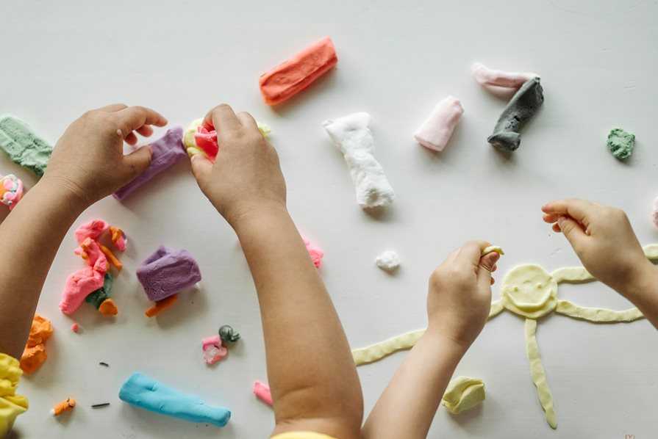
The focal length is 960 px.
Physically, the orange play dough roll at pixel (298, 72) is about 7.8 cm in length.
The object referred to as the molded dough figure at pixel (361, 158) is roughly 8.6 cm long.
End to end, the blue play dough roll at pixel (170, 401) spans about 9.8 cm.
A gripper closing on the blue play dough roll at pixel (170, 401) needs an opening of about 2.3 cm.
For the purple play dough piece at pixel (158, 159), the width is 2.4 cm.
